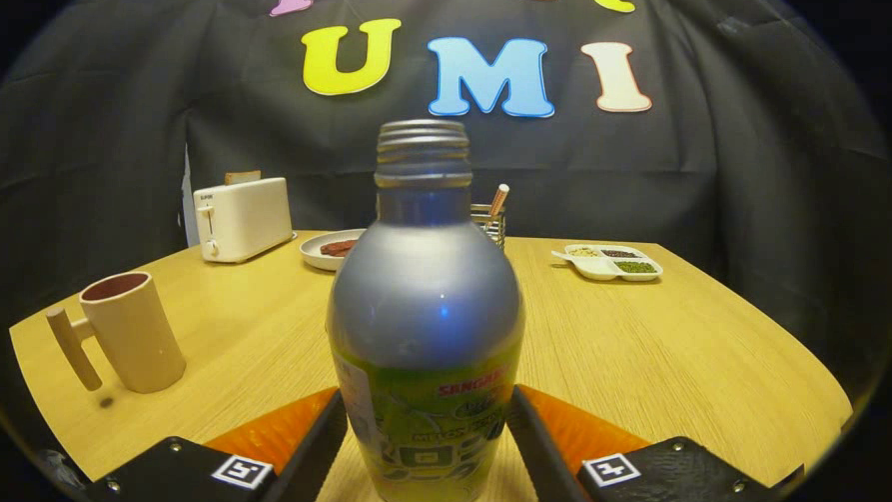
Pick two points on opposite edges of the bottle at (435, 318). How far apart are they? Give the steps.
Actual size ≈ 5.9 cm
Opposite edges: (329, 300), (522, 333)
Size in the image = √((522 − 329)² + (333 − 300)²) = 196 px
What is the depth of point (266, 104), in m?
0.836
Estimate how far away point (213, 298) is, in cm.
39.1
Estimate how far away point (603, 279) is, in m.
0.426
